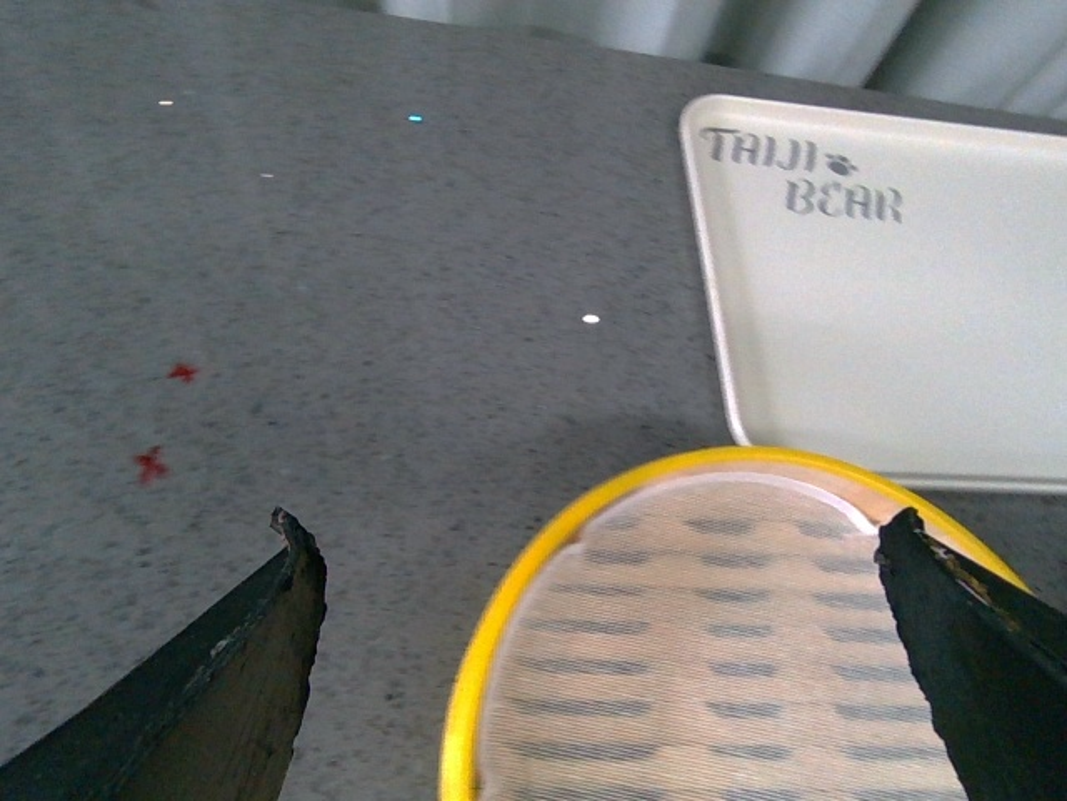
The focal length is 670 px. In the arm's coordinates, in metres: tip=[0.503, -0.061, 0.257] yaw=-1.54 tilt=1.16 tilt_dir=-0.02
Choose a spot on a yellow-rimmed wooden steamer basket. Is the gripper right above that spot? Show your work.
Yellow-rimmed wooden steamer basket: pixel (687, 641)
Where the gripper would land: (500, 723)
Offset right in the picture: about 0.070 m
Offset up in the picture: about 0.033 m
Picture right, in the arm's axes = (cos(yaw), sin(yaw)) = (cos(-1.54), sin(-1.54)) = (0.031, -1.000)
Picture up, in the arm's axes = (-sin(yaw), cos(yaw)) = (1.000, 0.031)
Move = offset right * picture right + offset up * picture up = 0.070 * (0.031, -1.000) + 0.033 * (1.000, 0.031) = (0.035, -0.069) m
Goal = tip + move = (0.503, -0.061) + (0.035, -0.069) = (0.538, -0.130) m
Length of the move = sqrt(0.035^2 + (-0.069)^2) = 0.077 m
Lined up (within 0.02 m)? 0.077 >= 0.02, so no
